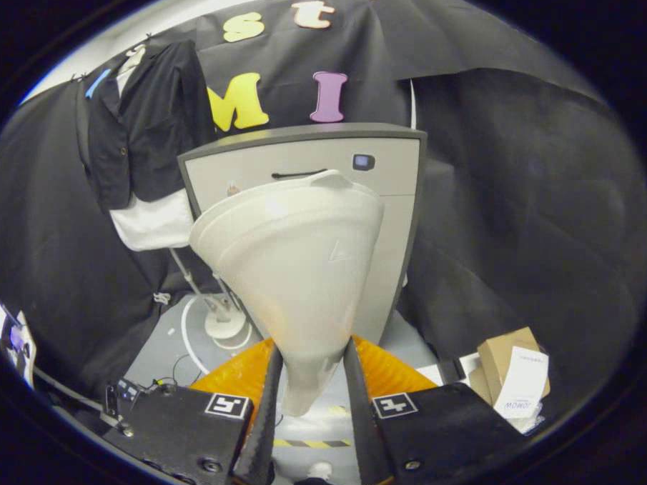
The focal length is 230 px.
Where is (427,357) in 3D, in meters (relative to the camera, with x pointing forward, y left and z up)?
(0.922, -0.526, -0.653)

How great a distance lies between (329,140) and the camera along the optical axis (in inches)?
15.93

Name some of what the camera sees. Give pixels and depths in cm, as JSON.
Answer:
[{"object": "hanging black shirt", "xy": [146, 136], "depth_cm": 41.4}]

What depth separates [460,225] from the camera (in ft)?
2.546

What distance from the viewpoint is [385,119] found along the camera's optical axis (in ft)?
2.865

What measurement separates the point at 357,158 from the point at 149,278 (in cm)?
158.8

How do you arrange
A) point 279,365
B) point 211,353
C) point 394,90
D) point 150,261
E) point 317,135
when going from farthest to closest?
point 150,261
point 211,353
point 394,90
point 317,135
point 279,365

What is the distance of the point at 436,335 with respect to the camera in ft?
3.344

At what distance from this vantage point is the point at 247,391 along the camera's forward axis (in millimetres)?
73

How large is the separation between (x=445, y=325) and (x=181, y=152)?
1.343m

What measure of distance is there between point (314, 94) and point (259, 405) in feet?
3.644

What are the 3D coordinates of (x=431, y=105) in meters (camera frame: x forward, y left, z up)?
(0.653, -0.419, 0.606)

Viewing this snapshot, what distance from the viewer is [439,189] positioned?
0.841 m

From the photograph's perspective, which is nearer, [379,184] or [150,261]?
[379,184]

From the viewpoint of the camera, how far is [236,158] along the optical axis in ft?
1.349

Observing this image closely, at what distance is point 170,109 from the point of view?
40.4 cm

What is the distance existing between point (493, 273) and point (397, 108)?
869 mm

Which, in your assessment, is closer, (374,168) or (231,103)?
(374,168)
